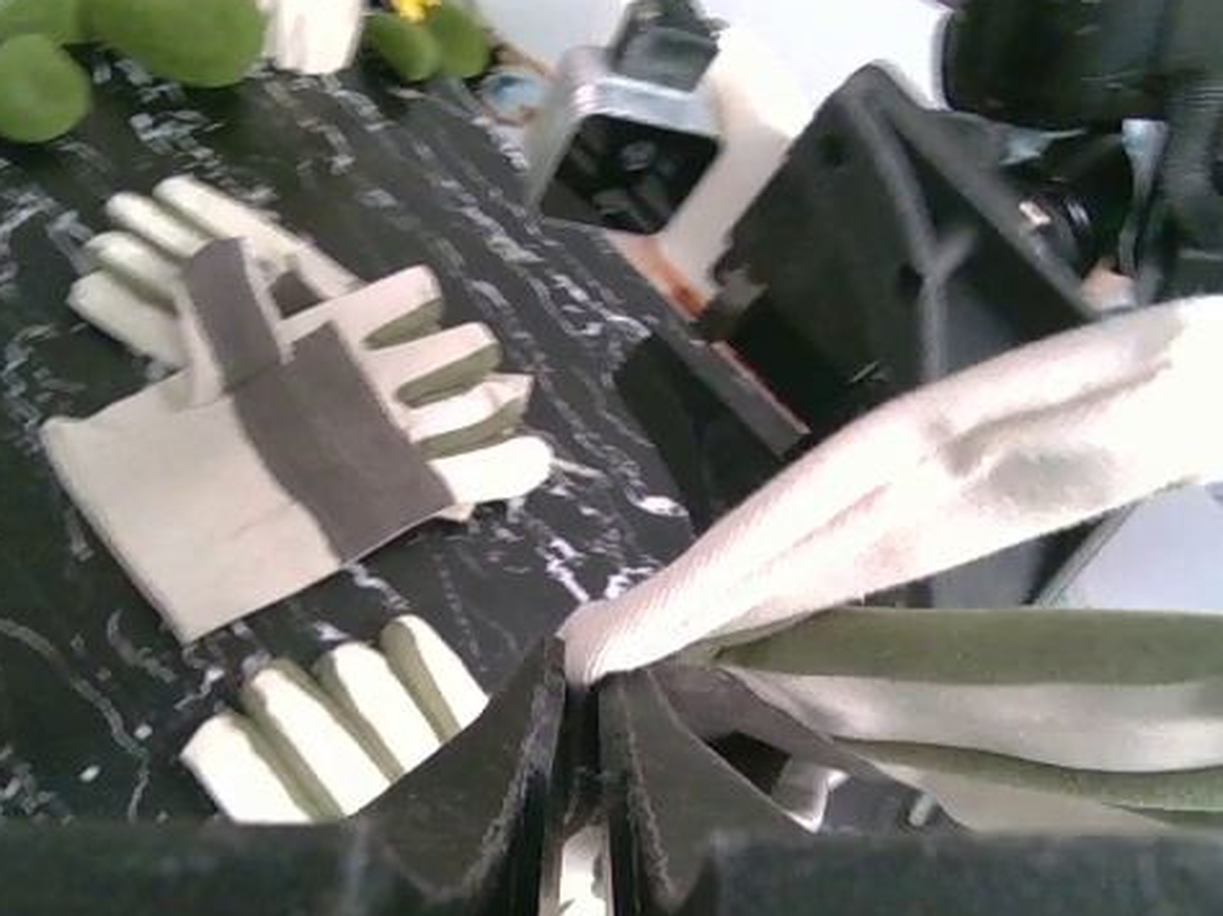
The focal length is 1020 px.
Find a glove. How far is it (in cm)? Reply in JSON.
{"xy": [316, 746], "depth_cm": 44.0}
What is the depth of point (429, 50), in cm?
78.6
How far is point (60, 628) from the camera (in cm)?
43.2
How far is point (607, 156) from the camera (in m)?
0.245
